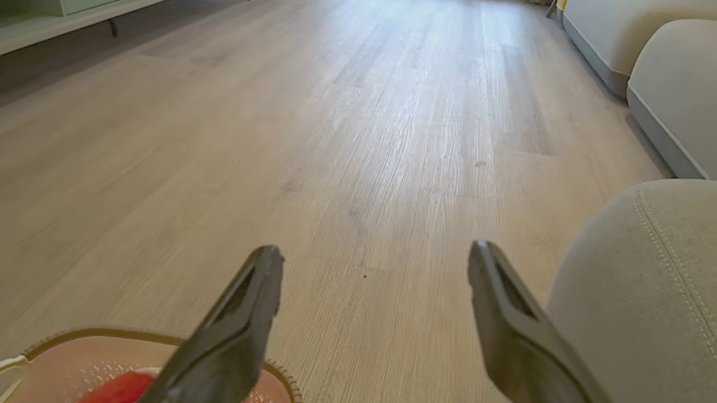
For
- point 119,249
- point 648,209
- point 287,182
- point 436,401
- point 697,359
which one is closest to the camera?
point 697,359

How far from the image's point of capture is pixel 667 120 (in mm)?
1215

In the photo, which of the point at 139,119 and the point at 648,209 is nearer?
the point at 648,209

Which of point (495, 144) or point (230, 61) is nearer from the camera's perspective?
point (495, 144)

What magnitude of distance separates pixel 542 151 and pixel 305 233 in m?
0.757

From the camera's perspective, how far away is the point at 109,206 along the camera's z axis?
96.4cm

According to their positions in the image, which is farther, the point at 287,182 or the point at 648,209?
the point at 287,182

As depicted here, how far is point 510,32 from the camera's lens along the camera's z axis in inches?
97.32

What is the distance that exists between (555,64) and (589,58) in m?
0.140

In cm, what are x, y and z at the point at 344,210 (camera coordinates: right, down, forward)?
(-2.8, 1.9, 100.3)

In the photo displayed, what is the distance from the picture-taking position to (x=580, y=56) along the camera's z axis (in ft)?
7.090

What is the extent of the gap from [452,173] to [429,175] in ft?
0.224

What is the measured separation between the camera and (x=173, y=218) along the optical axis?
944 millimetres

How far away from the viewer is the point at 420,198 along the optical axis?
1061mm

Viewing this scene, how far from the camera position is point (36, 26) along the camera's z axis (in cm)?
131.6

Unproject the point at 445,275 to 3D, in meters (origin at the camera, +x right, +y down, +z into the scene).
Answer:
(0.157, 0.134, 0.850)

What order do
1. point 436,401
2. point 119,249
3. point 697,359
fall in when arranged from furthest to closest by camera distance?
point 119,249
point 436,401
point 697,359

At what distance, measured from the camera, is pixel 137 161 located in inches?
43.79

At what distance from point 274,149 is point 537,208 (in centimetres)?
65.5

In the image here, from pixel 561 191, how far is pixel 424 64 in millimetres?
965

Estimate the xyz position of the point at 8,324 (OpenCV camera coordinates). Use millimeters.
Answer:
(-519, 183, 705)

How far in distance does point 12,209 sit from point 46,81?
2.427 feet

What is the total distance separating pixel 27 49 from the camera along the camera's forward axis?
171.8 cm
